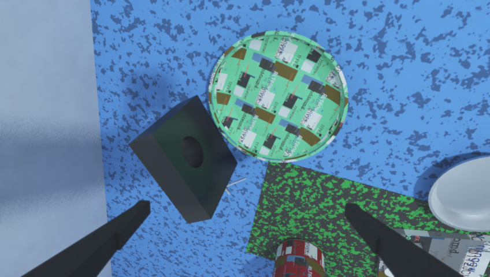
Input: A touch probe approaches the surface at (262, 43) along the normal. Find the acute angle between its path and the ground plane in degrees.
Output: 56°
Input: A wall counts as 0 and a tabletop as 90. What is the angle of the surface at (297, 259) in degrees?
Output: 0°
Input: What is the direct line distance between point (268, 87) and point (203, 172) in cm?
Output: 11.9 cm
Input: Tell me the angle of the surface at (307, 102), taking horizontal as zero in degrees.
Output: 0°
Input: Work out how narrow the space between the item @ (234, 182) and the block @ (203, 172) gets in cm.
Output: 2.4 cm
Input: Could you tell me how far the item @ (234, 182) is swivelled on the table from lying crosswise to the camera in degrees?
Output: 35°
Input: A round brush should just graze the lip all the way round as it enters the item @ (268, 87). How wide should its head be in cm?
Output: 14.4 cm
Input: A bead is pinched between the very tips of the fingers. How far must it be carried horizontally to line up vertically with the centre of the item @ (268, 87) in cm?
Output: 1.4 cm
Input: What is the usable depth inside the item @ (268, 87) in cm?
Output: 1.7 cm
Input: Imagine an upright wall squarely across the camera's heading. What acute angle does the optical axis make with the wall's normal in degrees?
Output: 57°
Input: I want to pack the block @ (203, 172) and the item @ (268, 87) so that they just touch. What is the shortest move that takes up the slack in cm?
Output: 1.4 cm
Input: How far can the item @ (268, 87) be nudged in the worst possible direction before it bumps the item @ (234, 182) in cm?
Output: 5.5 cm
